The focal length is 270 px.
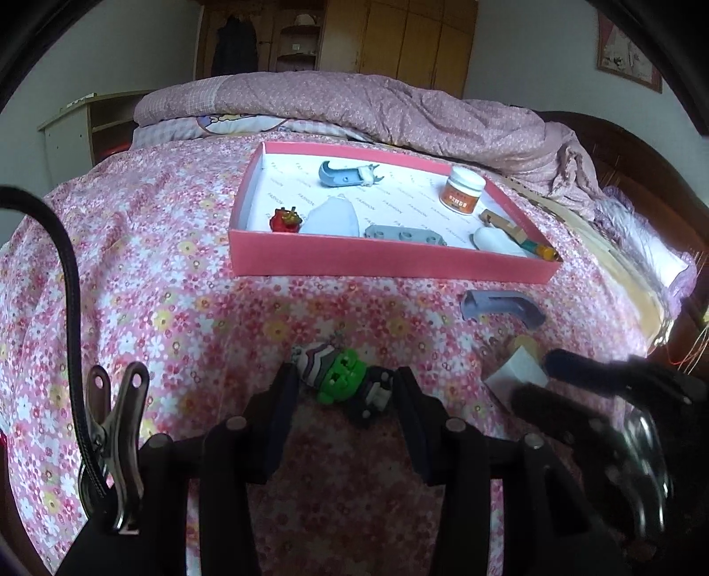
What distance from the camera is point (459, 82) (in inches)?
81.61

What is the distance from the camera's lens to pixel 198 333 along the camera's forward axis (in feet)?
0.422

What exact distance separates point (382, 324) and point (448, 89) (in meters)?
3.305

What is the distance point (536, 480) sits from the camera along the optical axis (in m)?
0.047

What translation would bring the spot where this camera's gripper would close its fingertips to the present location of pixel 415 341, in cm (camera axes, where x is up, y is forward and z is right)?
(1.3, 1.9, 4.2)

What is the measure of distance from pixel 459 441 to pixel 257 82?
885 millimetres

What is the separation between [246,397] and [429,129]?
80.5cm

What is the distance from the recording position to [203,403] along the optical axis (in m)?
0.107

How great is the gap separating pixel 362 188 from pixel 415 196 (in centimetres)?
6.0

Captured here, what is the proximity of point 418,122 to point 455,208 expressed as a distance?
0.570 meters

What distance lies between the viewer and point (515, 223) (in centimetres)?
25.7

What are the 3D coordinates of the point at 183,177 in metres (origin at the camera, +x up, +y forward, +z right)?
(0.141, 0.242, -0.178)

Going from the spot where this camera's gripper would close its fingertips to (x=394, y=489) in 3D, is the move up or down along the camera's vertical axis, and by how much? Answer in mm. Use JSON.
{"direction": "down", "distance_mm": 45}

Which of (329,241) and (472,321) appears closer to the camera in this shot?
(329,241)

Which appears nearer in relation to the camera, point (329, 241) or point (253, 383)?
point (253, 383)

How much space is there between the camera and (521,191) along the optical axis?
648 millimetres

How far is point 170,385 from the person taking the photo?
0.108 meters

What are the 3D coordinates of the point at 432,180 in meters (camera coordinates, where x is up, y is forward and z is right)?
(0.153, 0.301, 0.111)

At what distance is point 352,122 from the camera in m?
0.635

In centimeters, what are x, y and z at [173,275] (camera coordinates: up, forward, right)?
(1.7, 14.9, -10.8)

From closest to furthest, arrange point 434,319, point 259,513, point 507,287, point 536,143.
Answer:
point 259,513 → point 434,319 → point 507,287 → point 536,143

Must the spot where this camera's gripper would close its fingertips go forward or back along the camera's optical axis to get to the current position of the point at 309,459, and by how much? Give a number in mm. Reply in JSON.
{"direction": "back", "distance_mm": 30}

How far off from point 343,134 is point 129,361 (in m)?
0.766

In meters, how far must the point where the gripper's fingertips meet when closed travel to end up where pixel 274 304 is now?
0.055

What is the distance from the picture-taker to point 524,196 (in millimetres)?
584

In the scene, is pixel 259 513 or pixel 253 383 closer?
pixel 259 513

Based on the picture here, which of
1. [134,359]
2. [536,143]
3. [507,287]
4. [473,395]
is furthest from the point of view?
[536,143]
